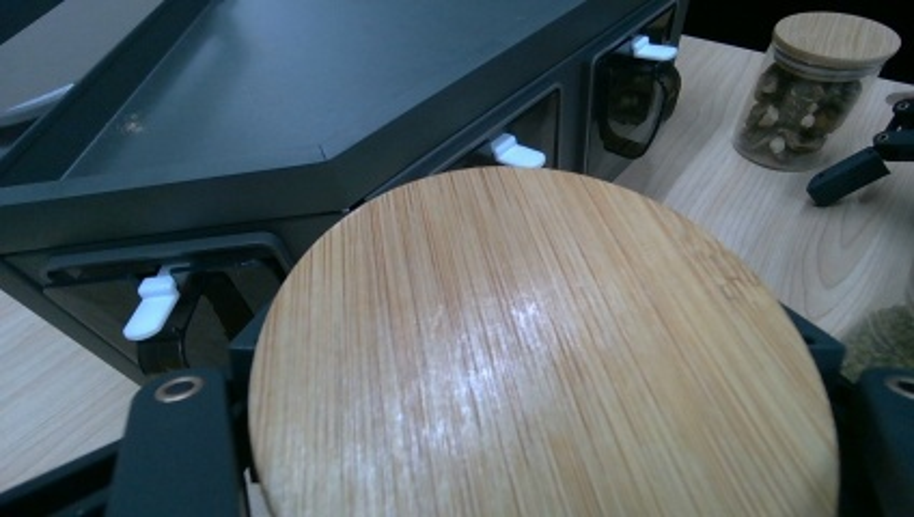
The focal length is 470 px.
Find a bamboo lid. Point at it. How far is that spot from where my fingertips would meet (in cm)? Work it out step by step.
Where the fingertips would meet: at (496, 290), depth: about 11.4 cm
Bamboo lid: at (539, 356), depth: about 6.9 cm
Forward = object depth - fingertip depth = 6.9 - 11.4 = -4.5 cm
Right of the fingertips: about 0.3 cm
Down from the fingertips: about 0.7 cm
Straight-line distance = sqrt(forward^2 + right^2 + down^2) = sqrt((-4.5)^2 + 0.3^2 + 0.7^2) = 4.6 cm
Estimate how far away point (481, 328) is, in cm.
7.3
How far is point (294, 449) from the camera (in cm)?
6.1
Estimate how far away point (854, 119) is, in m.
0.361
